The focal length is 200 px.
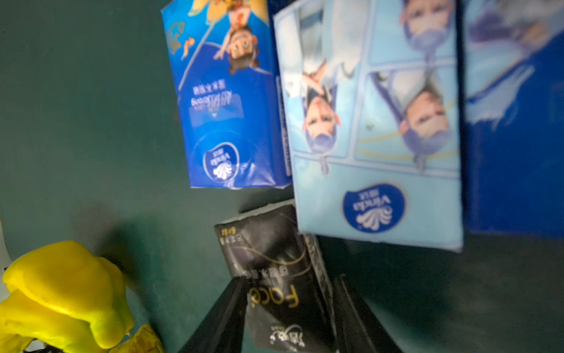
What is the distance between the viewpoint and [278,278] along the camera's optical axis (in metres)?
0.089

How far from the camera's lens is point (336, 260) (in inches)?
3.96

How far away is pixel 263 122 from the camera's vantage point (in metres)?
0.076

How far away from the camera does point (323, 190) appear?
0.231 feet

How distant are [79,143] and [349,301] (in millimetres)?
254

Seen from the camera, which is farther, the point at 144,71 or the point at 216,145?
the point at 144,71

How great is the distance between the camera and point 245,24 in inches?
2.84

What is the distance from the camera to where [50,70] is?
19.5 cm

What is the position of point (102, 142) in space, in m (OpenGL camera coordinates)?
(-0.153, 0.027, -0.173)

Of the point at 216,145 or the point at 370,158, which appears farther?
the point at 216,145

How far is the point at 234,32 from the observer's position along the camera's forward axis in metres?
0.074

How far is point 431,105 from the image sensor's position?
54 millimetres

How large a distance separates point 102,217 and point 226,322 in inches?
7.62

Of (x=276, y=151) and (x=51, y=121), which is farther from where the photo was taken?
(x=51, y=121)

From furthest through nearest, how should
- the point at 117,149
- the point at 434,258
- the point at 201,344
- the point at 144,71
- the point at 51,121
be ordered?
the point at 51,121 → the point at 117,149 → the point at 144,71 → the point at 434,258 → the point at 201,344

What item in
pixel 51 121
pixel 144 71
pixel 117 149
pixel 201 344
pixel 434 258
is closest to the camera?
pixel 201 344

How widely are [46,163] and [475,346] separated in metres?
0.379

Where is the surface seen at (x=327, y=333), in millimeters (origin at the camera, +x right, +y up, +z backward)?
(18, -60, -84)

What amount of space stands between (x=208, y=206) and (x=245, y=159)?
6.6cm

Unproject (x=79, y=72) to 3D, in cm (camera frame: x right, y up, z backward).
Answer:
(-17.3, 8.3, -17.4)

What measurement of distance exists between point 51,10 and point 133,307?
0.849 ft

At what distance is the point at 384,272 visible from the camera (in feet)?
0.302

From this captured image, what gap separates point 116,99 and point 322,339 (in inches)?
7.86
